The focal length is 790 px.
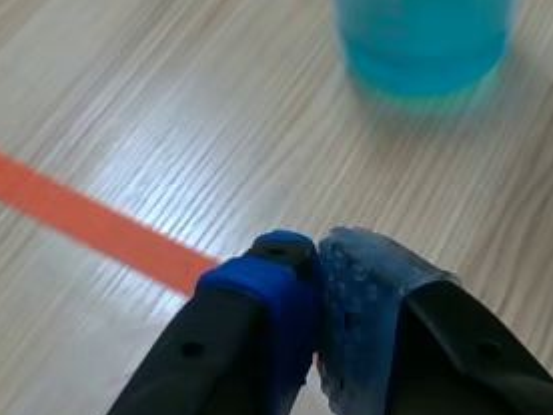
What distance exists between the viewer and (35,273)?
0.315 metres

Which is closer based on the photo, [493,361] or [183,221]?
[493,361]

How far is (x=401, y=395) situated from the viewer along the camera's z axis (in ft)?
0.338

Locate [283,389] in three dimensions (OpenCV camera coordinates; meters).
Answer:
(0.001, 0.026, 0.113)

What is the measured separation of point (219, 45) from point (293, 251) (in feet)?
0.901

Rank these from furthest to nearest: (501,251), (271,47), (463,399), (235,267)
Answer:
(271,47) → (501,251) → (235,267) → (463,399)

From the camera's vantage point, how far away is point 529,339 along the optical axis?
0.942 feet

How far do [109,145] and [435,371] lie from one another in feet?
0.907

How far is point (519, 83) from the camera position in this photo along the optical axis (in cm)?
35.3

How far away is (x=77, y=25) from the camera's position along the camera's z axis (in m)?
0.391

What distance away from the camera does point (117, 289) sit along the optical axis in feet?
1.014

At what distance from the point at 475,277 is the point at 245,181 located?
10.2 cm

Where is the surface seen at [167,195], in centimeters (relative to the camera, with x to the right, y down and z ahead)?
(-4.6, -0.5, 33.2)

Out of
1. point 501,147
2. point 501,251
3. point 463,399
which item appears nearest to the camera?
point 463,399

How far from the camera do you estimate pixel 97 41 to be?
0.384 m

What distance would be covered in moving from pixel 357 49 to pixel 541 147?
8.8 cm

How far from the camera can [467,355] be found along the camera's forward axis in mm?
90

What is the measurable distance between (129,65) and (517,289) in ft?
0.666

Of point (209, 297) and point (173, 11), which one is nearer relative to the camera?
point (209, 297)

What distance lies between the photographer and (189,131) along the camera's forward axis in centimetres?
35.0

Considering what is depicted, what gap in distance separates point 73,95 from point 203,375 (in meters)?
0.302

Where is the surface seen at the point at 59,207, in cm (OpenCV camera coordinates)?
(-9.2, 0.0, 33.2)

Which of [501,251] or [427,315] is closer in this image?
[427,315]
